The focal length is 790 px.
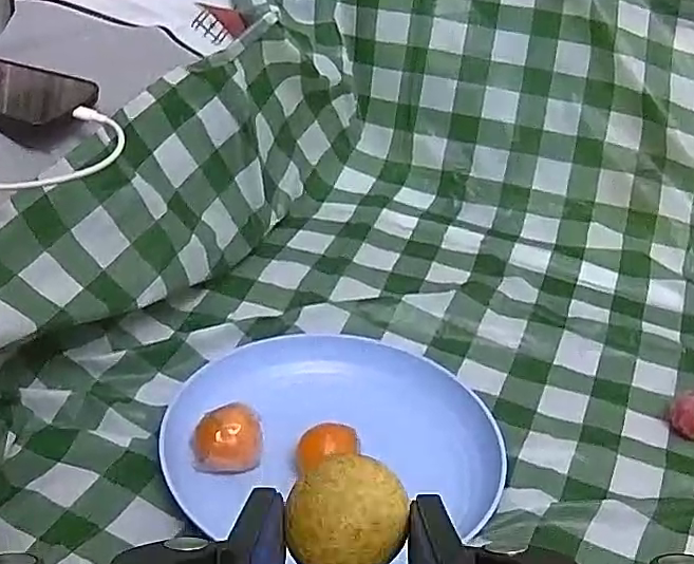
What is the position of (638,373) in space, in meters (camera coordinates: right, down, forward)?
(0.219, 0.067, 0.563)

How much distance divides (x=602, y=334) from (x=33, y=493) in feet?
1.408

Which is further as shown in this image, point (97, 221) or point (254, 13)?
point (254, 13)

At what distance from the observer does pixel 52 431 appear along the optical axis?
46.2 centimetres

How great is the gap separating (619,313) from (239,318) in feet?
1.001

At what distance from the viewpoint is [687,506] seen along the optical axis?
0.447 meters

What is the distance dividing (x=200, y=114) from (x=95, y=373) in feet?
0.742

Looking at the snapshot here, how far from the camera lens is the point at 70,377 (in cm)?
48.9

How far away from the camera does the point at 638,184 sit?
2.321 ft

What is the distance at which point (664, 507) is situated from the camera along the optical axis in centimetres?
44.7

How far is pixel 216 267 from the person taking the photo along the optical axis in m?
0.602

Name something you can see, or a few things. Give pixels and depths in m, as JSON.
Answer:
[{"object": "yellow round fruit", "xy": [345, 518], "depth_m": 0.131}]

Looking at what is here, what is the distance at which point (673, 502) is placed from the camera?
1.483 ft

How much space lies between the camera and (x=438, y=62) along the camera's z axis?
2.488ft

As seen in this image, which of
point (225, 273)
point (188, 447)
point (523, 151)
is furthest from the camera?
point (523, 151)

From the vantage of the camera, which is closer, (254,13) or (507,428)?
(507,428)

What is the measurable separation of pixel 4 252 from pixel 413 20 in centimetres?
48.2

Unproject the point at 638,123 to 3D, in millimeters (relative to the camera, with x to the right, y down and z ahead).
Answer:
(275, -153, 704)
